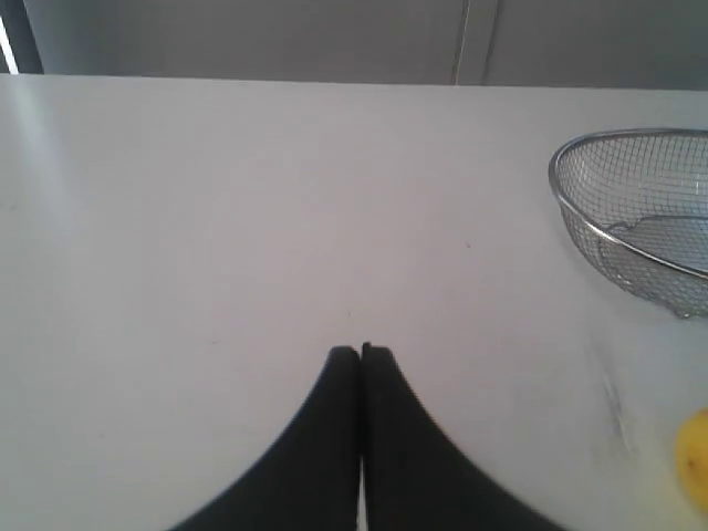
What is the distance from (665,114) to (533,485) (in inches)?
21.97

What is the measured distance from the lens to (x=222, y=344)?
33.3cm

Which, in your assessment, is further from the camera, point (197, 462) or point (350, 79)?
point (350, 79)

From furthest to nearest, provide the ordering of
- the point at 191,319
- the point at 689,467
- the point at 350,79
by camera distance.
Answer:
1. the point at 350,79
2. the point at 191,319
3. the point at 689,467

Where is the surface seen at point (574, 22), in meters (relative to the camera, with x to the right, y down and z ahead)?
(0.387, -0.380, 0.959)

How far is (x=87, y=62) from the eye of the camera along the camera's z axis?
0.907 metres

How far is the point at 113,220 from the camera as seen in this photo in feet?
1.423

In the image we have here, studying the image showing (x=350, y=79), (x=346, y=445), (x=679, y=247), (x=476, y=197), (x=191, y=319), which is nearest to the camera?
(x=346, y=445)

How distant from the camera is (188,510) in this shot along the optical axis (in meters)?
0.251

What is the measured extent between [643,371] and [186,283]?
0.977ft

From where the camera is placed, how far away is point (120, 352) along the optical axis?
12.76 inches

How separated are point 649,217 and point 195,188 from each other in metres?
0.386

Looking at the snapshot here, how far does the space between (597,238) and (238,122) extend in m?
0.395

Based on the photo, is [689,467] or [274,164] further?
[274,164]

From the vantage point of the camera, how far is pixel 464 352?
337 mm

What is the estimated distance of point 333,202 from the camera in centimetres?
47.2

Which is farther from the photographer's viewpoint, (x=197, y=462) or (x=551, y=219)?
(x=551, y=219)

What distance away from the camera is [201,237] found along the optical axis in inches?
16.59

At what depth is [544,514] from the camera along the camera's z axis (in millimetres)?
257

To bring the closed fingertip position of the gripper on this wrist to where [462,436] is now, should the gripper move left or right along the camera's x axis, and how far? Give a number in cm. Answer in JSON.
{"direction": "right", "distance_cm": 5.7}

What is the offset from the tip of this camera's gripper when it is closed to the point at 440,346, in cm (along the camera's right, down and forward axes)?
(5.3, 3.4, 22.0)

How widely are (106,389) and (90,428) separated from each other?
25mm

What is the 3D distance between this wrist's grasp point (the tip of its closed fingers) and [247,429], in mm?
188

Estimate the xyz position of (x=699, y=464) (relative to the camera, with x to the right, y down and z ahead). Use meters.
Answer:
(0.154, 0.099, 0.243)

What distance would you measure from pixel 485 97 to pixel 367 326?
43.4cm

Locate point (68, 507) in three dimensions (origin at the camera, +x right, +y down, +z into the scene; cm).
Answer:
(-12.9, 12.1, 24.9)

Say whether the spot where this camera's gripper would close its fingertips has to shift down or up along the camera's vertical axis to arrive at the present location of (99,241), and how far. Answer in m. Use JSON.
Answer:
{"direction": "up", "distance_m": 0.031}
